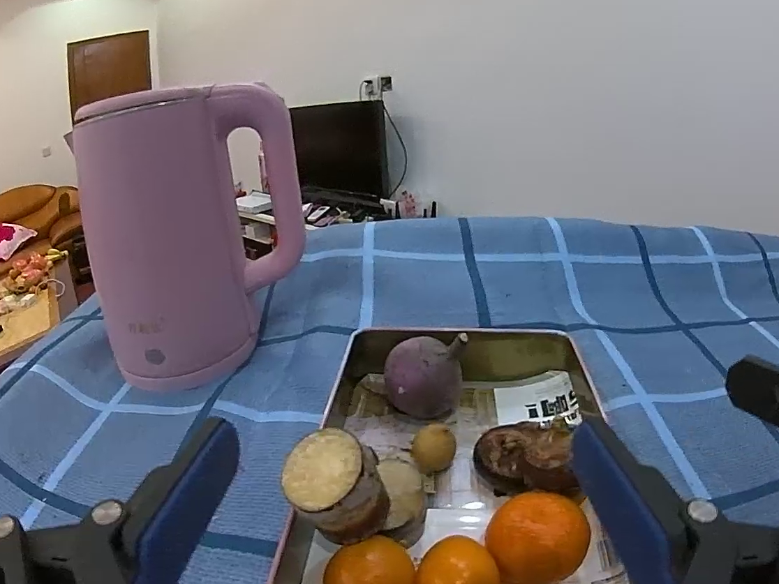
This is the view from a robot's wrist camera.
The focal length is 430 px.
How wide does the purple round fruit at [422, 379] measure, in cm? -> Best guess: 4.9cm.
What's the depth to the small yellow fruit at [433, 448], in cm? -> Estimated at 21.8cm.
How far apart, point to point, are the pink electric kettle at [183, 239] and the small yellow fruit at [433, 448], in cm? -> Roughly 22.1cm.
Depth estimate for the dark dried fruit at [516, 450], please. In cm, please. -> 20.6cm.
What distance is there between the purple round fruit at [422, 379] and the dark dried fruit at [516, 450], in cm? -> Approximately 7.2cm.
